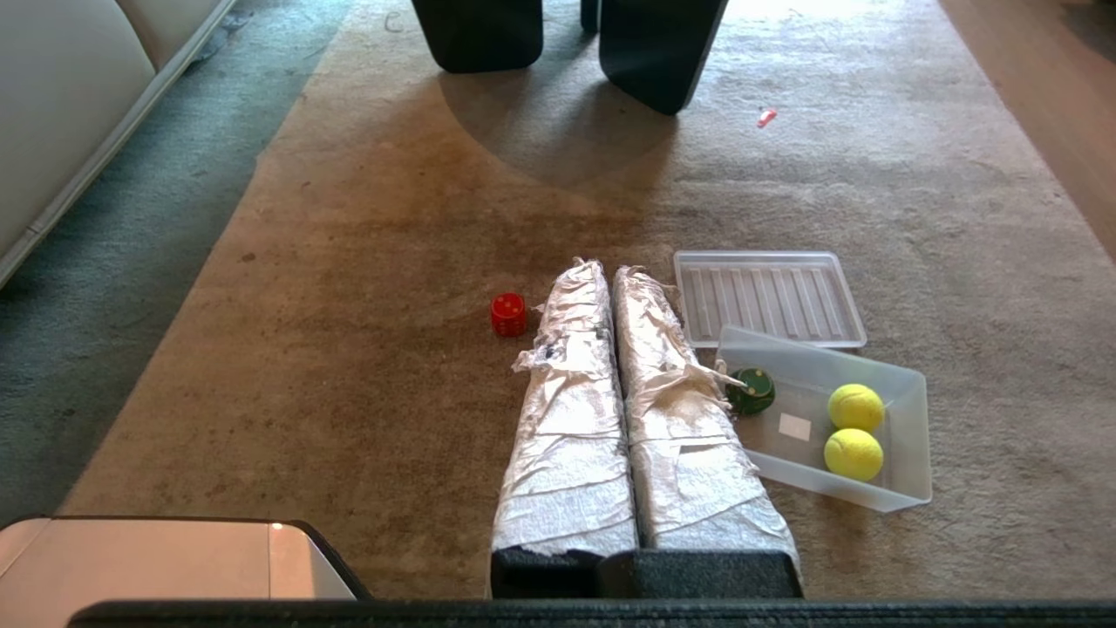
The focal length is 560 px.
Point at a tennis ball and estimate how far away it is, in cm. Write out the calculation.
Position in the image: (854, 452)
Edges: (847, 476), (861, 430)
Apparent size = √((861 - 847)² + (476 - 430)²) = 48 px
True size ≈ 5.9 cm
Depth = focal length × true size / apparent size = 560 × 5.9 / 48 = 68.8 cm
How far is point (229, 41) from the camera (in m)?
1.326
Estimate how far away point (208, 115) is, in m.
1.164
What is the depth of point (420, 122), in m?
1.147
